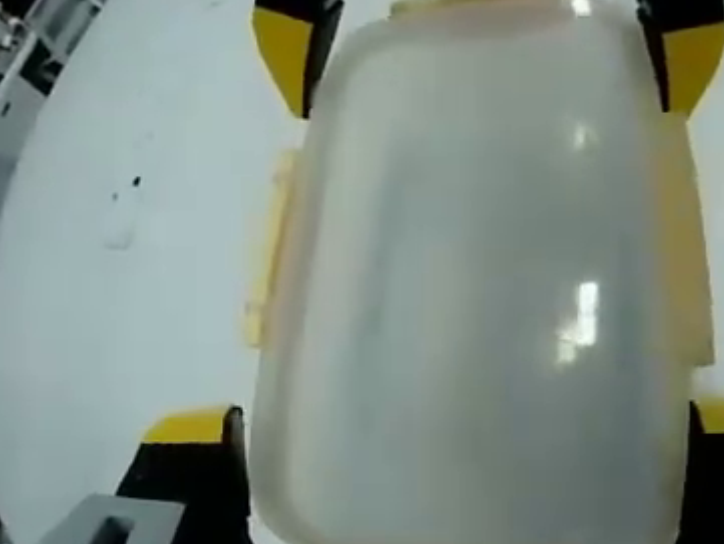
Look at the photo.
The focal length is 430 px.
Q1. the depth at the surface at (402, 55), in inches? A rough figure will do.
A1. About 7 inches.

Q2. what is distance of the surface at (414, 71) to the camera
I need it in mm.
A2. About 171 millimetres.

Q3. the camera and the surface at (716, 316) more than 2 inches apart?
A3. Yes.

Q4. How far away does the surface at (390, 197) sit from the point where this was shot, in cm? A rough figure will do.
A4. About 16 centimetres.

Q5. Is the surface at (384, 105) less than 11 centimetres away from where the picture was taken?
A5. No.

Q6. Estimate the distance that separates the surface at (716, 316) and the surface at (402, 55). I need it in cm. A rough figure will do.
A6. About 17 centimetres.

